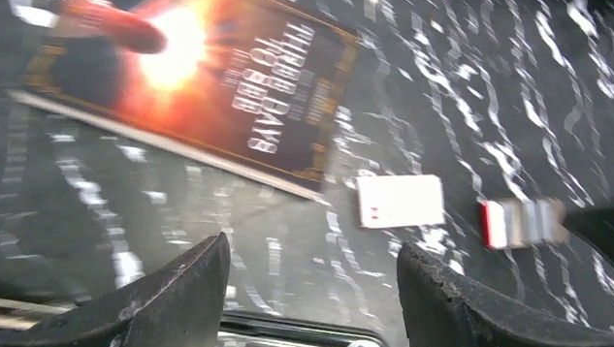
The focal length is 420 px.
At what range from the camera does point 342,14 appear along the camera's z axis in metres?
0.36

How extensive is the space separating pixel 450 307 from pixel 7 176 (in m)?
0.29

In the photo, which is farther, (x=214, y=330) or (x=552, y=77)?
(x=552, y=77)

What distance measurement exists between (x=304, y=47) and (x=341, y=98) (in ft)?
0.16

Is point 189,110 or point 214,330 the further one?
point 189,110

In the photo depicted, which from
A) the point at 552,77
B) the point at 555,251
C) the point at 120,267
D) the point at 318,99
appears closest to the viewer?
the point at 120,267

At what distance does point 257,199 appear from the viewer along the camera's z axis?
0.31m

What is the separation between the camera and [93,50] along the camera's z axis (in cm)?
28.7

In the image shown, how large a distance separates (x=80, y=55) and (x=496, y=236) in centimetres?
34.1

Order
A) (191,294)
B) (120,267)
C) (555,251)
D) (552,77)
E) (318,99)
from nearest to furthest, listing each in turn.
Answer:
(191,294), (120,267), (318,99), (555,251), (552,77)

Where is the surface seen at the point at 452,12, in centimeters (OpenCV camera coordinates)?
(13.3, -14.7, 38.6)

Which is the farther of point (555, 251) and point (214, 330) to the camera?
point (555, 251)

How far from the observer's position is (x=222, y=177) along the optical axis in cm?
30.7

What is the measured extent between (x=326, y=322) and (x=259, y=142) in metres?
0.14

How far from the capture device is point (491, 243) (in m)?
0.35

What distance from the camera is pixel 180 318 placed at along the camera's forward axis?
10.0 centimetres

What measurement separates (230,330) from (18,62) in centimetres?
23.0

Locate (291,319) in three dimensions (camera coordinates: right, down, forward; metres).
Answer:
(-0.011, 0.106, 0.300)

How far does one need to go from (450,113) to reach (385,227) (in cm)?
11.9

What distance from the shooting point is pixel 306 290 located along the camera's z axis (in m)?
0.31

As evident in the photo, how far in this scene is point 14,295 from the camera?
0.853ft

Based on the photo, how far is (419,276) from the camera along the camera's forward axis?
114 millimetres

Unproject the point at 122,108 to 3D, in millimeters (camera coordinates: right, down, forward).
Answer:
(-121, -43, 281)
